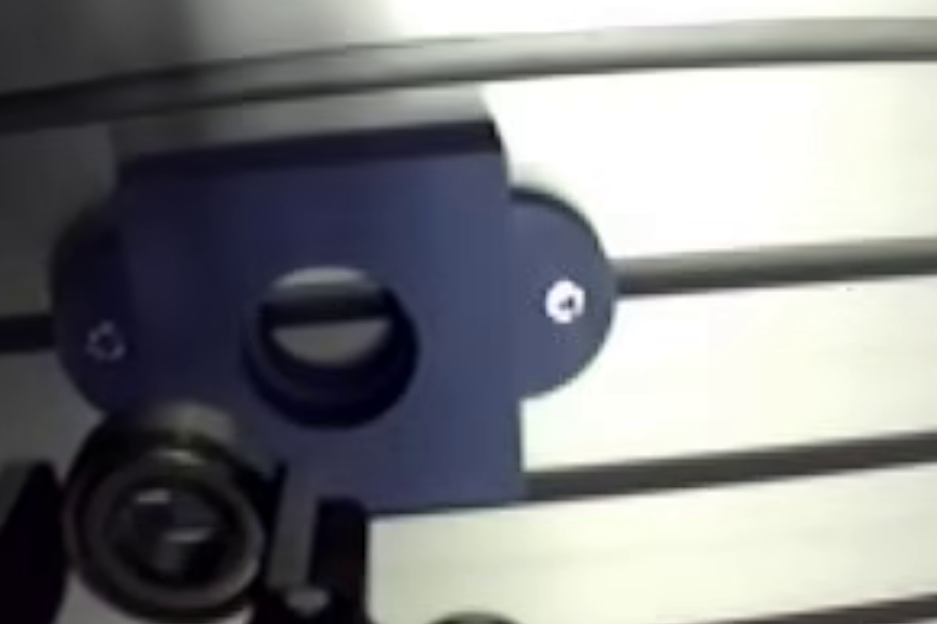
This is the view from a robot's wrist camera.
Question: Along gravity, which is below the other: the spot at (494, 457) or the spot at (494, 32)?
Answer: The spot at (494, 32).

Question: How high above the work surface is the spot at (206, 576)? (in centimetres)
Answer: 9.3 cm.

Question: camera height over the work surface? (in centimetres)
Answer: 24.6 cm.

